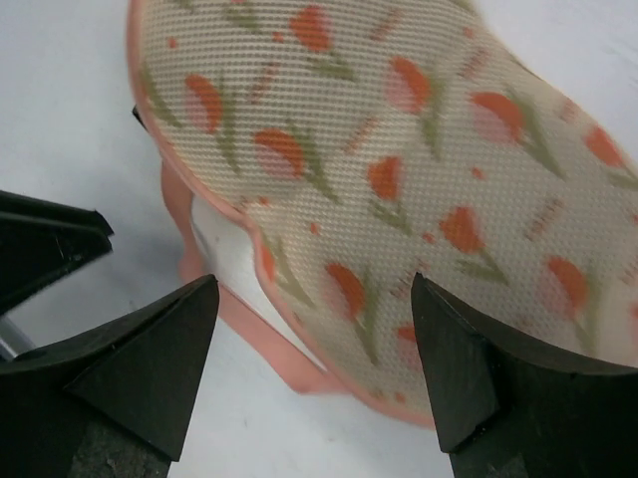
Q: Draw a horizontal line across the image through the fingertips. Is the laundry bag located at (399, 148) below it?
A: No
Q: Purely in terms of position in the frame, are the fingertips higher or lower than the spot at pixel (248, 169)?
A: Lower
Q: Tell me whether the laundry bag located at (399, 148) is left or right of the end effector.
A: Right
